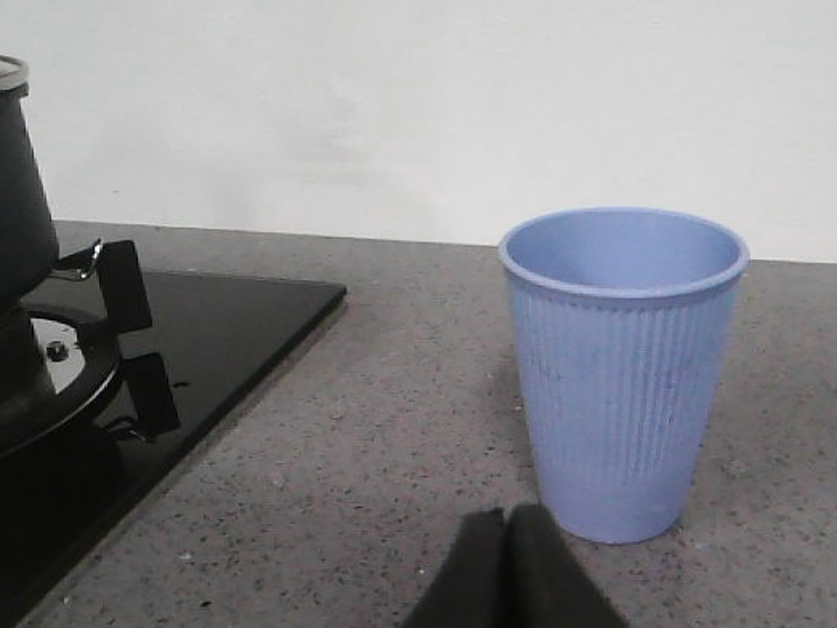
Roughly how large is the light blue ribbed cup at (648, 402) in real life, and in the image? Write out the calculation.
True span ≈ 12.1 cm
Opposite edges: (617, 209), (668, 527)
Apparent span = sqrt((668 - 617)^2 + (527 - 209)^2) = 322 px
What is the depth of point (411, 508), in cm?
31.0
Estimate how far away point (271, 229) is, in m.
0.602
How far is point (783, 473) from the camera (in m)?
0.324
